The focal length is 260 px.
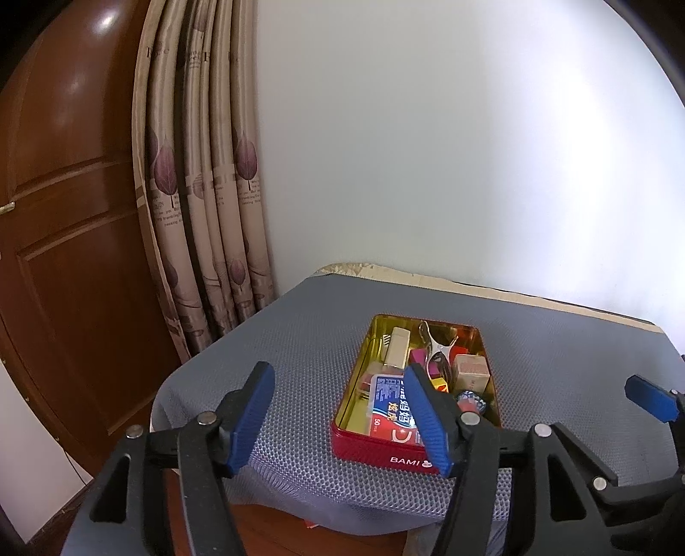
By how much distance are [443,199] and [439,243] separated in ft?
0.398

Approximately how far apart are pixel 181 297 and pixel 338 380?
1.805ft

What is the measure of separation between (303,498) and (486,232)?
702 millimetres

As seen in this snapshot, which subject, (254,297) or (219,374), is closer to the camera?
(219,374)

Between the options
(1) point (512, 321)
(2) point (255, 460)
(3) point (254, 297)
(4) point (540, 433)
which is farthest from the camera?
(3) point (254, 297)

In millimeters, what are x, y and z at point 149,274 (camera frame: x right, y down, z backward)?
(-576, -59, -663)

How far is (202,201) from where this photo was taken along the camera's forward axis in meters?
0.665

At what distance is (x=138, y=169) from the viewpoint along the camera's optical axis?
1.584ft

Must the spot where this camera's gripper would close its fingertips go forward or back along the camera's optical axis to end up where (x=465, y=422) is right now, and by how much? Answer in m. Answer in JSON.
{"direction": "back", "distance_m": 0.054}

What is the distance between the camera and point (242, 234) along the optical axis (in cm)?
83.1

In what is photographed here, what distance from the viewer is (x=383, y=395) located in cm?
28.7

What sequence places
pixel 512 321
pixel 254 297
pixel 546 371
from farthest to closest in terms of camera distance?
pixel 254 297 > pixel 512 321 > pixel 546 371

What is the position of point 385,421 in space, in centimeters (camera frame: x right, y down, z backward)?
(5.4, 13.9, -26.1)

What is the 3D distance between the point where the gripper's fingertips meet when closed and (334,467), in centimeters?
19.3

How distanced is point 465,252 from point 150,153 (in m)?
0.903

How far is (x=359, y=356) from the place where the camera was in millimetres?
356

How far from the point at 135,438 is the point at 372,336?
396 mm

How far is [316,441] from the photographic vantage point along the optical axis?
278mm

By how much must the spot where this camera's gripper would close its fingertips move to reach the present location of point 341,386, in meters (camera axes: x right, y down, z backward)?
(0.008, 0.098, -0.233)

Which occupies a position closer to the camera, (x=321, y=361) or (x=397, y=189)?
(x=321, y=361)

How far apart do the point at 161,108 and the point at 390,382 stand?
83.5 cm

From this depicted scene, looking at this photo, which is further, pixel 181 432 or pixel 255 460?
pixel 255 460

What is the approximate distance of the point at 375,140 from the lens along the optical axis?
24.86 inches

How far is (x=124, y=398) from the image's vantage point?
0.601 meters

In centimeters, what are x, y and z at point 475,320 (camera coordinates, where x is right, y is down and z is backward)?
(29.7, 5.6, -50.6)

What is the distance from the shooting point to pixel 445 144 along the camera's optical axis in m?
0.559

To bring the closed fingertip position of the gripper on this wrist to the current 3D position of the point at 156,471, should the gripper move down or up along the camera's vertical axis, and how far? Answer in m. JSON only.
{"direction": "down", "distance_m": 0.022}
